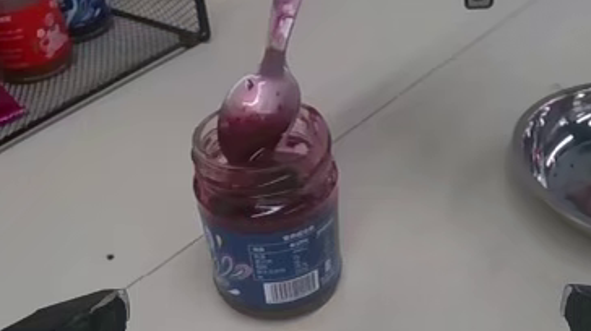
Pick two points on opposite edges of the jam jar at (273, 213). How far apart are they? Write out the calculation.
Real span ~ 5.3 cm
Edges: (203, 221), (337, 207)
Apparent span = sqrt((337 - 203)**2 + (221 - 207)**2) = 135 px
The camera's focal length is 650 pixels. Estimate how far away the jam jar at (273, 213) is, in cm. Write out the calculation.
Distance from the camera = focal length * real span / apparent span = 650 * 5.3 / 135 = 25.5 cm
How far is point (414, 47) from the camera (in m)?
0.461
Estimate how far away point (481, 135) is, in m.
0.374
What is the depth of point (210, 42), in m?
0.492
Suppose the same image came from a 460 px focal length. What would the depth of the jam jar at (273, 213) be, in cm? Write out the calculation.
Distance from the camera = focal length * real span / apparent span = 460 * 5.3 / 135 = 18.1 cm
